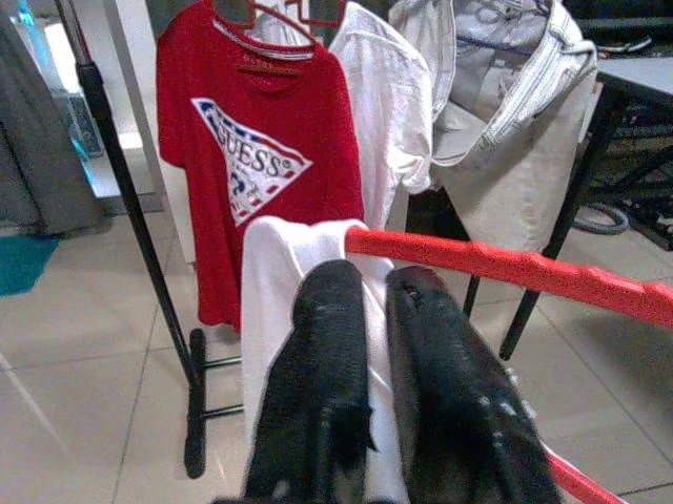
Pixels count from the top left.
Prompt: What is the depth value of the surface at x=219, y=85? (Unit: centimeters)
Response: 62.7 cm

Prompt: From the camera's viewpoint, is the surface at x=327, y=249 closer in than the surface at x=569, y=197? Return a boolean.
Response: True

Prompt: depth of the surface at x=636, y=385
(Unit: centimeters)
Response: 100.1 cm

